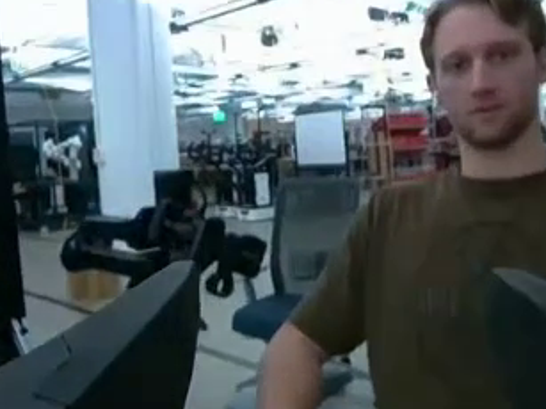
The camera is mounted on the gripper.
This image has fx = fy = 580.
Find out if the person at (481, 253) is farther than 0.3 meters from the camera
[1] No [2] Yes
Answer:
[2] Yes
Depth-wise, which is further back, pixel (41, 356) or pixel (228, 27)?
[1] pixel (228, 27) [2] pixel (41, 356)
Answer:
[1] pixel (228, 27)
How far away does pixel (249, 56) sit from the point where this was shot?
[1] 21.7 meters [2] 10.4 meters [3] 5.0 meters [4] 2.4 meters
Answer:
[3] 5.0 meters
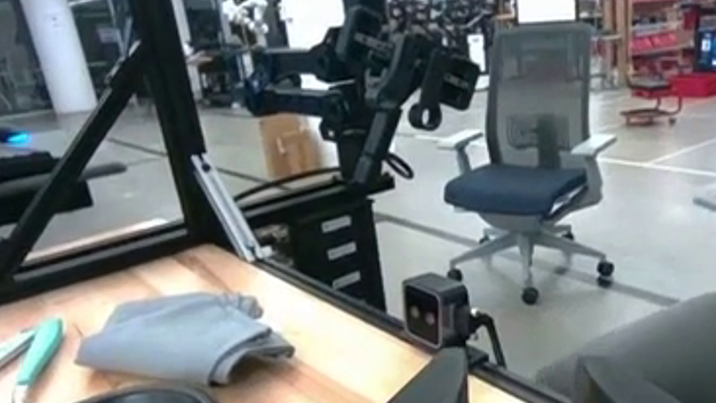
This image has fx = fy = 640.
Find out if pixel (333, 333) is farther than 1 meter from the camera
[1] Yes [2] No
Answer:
[2] No
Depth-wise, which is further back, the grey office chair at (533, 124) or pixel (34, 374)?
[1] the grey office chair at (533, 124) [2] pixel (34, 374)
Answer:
[1] the grey office chair at (533, 124)
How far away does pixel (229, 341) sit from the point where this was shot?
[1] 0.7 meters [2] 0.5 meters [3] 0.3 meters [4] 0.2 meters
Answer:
[2] 0.5 meters
